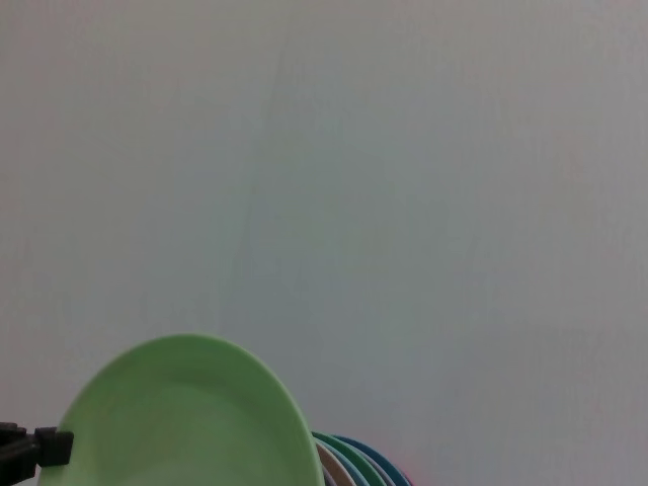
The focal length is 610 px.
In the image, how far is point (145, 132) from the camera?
77.4 cm

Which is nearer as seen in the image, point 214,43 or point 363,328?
point 363,328

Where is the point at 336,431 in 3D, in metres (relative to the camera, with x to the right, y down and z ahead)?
(0.006, 0.181, 0.593)

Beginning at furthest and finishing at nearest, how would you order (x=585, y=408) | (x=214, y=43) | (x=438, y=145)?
1. (x=214, y=43)
2. (x=438, y=145)
3. (x=585, y=408)

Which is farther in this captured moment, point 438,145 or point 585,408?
point 438,145

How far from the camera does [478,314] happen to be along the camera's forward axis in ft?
1.902

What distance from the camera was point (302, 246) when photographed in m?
0.668

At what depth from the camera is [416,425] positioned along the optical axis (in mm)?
569

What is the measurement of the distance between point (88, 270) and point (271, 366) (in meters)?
0.273

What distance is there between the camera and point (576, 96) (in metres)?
0.602

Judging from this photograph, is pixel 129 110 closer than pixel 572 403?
No

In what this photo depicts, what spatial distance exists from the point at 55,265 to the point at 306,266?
0.331m

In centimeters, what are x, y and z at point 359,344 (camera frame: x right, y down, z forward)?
(2.9, 10.0, 61.1)

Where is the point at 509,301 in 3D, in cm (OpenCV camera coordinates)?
(16.6, 5.3, 57.3)

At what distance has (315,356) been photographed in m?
0.624

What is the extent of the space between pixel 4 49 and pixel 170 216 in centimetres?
41.6

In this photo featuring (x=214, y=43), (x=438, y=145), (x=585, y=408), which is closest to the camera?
(x=585, y=408)

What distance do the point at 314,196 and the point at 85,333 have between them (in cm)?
31.3

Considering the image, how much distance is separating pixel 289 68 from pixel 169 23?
19.2cm

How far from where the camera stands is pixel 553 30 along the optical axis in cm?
63.0

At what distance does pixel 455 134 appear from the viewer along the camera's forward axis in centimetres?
64.0

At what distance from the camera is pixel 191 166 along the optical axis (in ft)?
2.441

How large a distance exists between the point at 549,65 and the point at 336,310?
1.075 ft
